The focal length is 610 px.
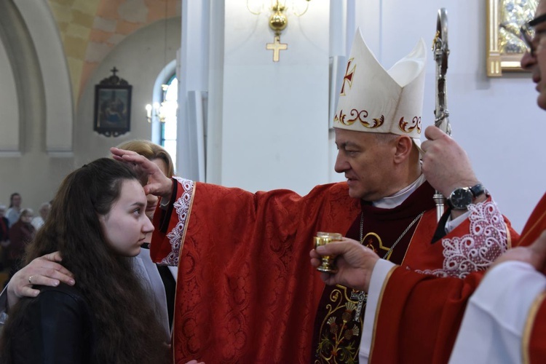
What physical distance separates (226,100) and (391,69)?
2108 mm

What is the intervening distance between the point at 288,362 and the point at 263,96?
2.59 meters

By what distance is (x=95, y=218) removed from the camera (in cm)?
219

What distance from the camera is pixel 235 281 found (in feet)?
8.93

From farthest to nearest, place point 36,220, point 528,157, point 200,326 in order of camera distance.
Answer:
point 36,220
point 528,157
point 200,326

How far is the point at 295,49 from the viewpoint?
4852 millimetres

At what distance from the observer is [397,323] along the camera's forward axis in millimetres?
1851

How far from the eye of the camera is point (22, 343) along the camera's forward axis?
6.07ft

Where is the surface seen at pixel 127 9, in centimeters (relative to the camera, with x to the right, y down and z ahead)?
(-304, -360, 1283)

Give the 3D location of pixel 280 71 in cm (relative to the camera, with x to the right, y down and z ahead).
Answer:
(6, -87, 482)

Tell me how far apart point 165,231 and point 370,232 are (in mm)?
903

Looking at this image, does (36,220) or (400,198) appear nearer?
(400,198)

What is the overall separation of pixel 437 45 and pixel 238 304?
137cm

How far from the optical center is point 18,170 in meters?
12.0

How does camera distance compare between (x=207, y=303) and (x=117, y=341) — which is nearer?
(x=117, y=341)

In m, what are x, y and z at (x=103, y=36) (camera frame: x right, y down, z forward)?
(-3.53, -3.04, 12.77)

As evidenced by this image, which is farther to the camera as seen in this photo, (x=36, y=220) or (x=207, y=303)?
(x=36, y=220)

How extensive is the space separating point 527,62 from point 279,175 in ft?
10.7

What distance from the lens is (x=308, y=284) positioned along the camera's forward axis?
2.72 m

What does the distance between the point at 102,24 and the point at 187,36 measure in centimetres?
826

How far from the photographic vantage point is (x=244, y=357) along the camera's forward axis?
264cm

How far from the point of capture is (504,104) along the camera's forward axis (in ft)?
15.5

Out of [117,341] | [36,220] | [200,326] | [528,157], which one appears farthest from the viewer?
[36,220]
